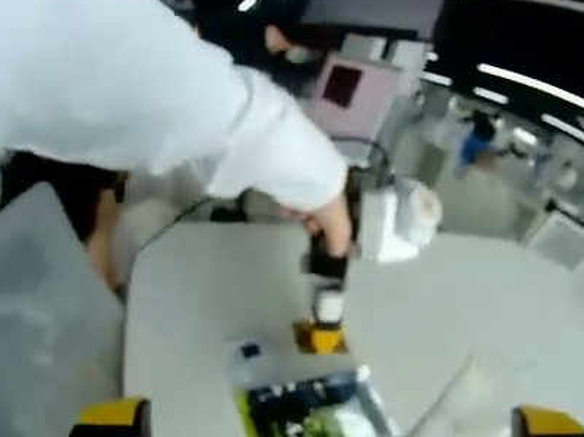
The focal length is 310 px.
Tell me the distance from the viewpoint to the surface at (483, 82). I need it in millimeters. 3204
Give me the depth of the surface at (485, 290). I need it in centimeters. 56.7
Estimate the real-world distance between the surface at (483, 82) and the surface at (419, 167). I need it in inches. 62.9
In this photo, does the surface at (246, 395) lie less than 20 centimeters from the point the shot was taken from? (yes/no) No
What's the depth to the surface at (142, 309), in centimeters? 35.0
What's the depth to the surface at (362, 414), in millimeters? 275
